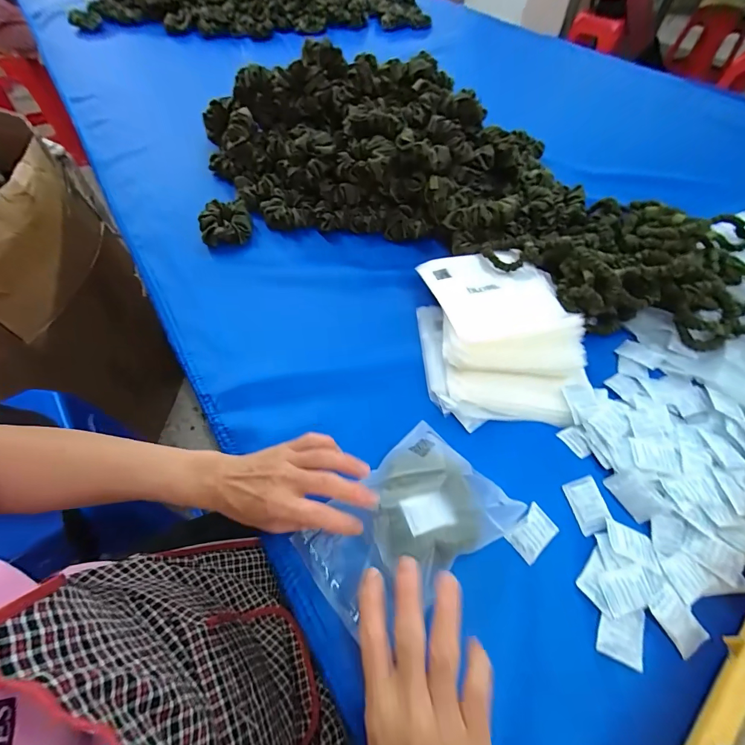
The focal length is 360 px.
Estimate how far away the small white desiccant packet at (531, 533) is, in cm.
33.6
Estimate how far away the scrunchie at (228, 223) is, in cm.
57.7
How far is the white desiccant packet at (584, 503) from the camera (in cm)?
35.1
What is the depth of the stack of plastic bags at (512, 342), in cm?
45.4
